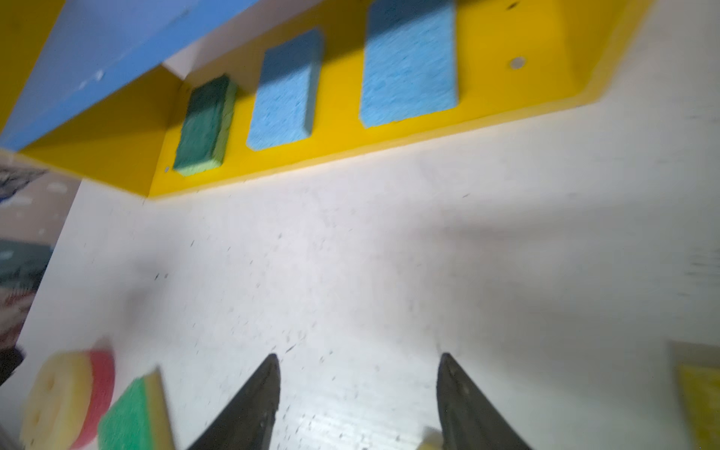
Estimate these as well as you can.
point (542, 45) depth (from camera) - 173 mm
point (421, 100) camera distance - 189 mm
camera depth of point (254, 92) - 311 mm
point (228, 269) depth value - 268 mm
